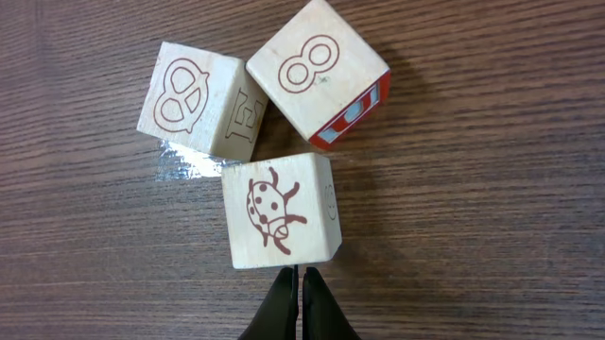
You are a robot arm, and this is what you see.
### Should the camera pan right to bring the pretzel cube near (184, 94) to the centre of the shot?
No.

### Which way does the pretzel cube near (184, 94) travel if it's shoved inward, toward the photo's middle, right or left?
Right.

